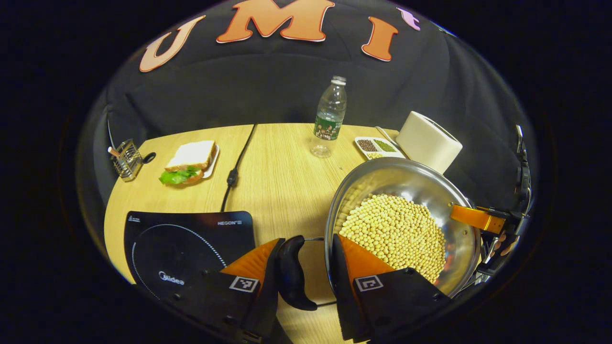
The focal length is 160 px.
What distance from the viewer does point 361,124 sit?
669 mm

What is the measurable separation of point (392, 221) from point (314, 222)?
0.129 meters

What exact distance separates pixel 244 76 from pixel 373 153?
516 mm

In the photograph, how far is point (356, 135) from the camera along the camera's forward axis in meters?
0.509

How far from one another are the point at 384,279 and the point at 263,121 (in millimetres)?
621

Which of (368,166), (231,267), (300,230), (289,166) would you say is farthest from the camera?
(289,166)

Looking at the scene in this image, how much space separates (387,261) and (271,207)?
0.209 metres

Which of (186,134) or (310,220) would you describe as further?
(186,134)

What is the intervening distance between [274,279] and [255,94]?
0.582m

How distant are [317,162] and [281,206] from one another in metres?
0.163

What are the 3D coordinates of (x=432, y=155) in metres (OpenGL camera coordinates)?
(0.374, 0.063, -0.333)

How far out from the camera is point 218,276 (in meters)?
0.057

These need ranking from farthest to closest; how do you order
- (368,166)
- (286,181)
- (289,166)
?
(289,166)
(286,181)
(368,166)

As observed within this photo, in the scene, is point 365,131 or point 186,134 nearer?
point 186,134

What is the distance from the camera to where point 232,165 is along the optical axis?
0.321 m

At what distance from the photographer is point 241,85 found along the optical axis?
41.8 centimetres

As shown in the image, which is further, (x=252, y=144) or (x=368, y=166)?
(x=252, y=144)

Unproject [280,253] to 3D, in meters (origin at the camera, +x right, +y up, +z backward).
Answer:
(-0.020, -0.073, -0.107)

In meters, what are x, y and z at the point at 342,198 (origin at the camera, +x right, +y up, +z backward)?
(0.036, -0.028, -0.147)

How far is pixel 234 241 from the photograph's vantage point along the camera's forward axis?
156mm

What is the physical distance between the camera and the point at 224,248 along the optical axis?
0.483 feet

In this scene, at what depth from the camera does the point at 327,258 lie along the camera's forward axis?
98 mm

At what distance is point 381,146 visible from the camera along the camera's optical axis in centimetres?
44.7
